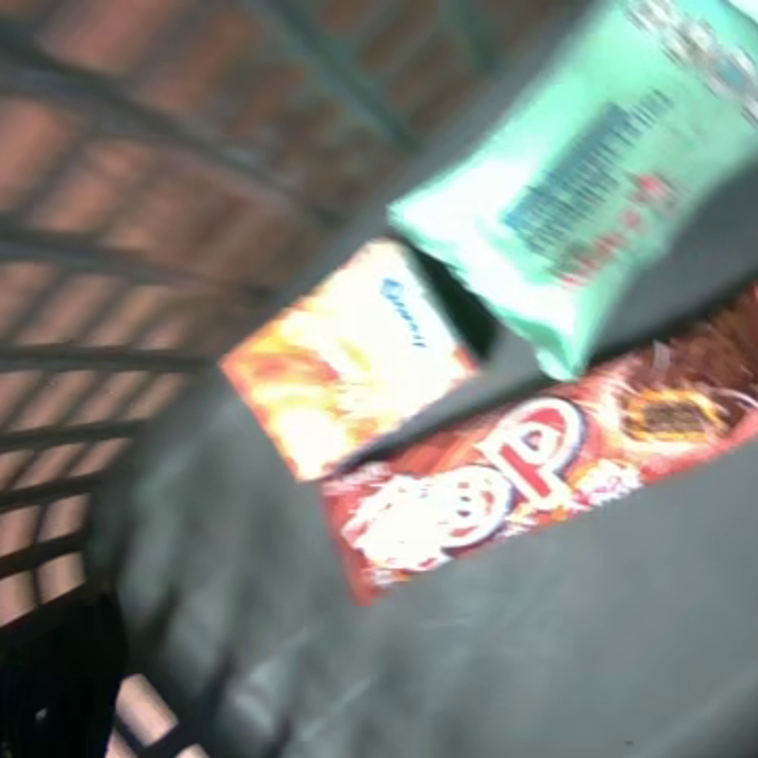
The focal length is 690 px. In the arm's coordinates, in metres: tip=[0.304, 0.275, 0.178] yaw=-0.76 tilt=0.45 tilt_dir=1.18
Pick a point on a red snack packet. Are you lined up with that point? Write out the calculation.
Red snack packet: at (556, 453)
Where the gripper would land: (511, 465)
Gap right in the picture: about 0.014 m
Gap up in the picture: about 0.004 m
Picture right, in the arm's axes = (cos(yaw), sin(yaw)) = (cos(-0.76), sin(-0.76)) = (0.725, -0.689)
Picture up, in the arm's axes = (-sin(yaw), cos(yaw)) = (0.689, 0.725)
Move = gap right * picture right + gap up * picture up = 0.014 * (0.725, -0.689) + 0.004 * (0.689, 0.725) = (0.013, -0.007) m
Target = tip + move = (0.304, 0.275) + (0.013, -0.007) = (0.317, 0.268) m
Distance to move = sqrt(0.013^2 + (-0.007)^2) = 0.015 m
Lined up (within 0.02 m)? 0.015 < 0.02, so yes
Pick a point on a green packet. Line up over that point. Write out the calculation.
Green packet: at (683, 85)
Where the gripper would land: (511, 465)
Gap right in the picture: about 0.050 m
Gap up in the picture: about 0.116 m
Picture right, in the arm's axes = (cos(yaw), sin(yaw)) = (cos(-0.76), sin(-0.76)) = (0.725, -0.689)
Picture up, in the arm's axes = (-sin(yaw), cos(yaw)) = (0.689, 0.725)
Move = gap right * picture right + gap up * picture up = 0.050 * (0.725, -0.689) + 0.116 * (0.689, 0.725) = (0.116, 0.050) m
Target = tip + move = (0.304, 0.275) + (0.116, 0.050) = (0.420, 0.325) m
Distance to move = sqrt(0.116^2 + 0.050^2) = 0.126 m
Already lined up (within 0.02 m)? 0.126 >= 0.02, so no
